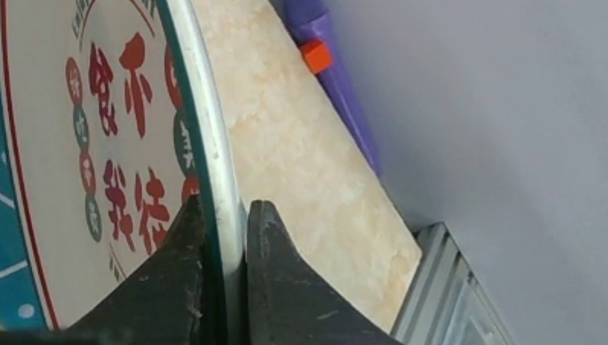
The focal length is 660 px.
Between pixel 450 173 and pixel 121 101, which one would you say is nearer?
pixel 121 101

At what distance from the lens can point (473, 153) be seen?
0.749 meters

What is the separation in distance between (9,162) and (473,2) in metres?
0.527

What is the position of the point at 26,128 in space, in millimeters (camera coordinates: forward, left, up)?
(231, 102, 16)

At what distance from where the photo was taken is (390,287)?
68.7 cm

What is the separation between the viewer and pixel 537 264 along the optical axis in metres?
0.795

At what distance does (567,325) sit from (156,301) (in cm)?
82.3

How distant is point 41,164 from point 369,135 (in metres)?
0.566

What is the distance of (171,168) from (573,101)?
600mm

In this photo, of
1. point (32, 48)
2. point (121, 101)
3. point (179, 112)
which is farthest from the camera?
point (32, 48)

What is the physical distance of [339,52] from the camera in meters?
0.733

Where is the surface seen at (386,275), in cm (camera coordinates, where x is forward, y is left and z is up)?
(68.7, -8.1, -10.3)

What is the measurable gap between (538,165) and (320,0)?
29.0 cm

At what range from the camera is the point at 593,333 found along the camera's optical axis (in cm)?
81.6

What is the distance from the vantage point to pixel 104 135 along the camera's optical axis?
190 mm

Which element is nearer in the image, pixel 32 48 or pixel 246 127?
pixel 32 48

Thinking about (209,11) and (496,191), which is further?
(496,191)

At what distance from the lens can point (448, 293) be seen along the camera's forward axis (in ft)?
2.517

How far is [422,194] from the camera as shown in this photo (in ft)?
2.632

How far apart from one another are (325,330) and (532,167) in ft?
2.284

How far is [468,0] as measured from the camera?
66.2 centimetres

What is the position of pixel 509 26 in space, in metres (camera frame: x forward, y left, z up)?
(0.662, -0.199, 0.144)

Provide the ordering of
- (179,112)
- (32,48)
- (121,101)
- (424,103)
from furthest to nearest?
(424,103) → (32,48) → (121,101) → (179,112)
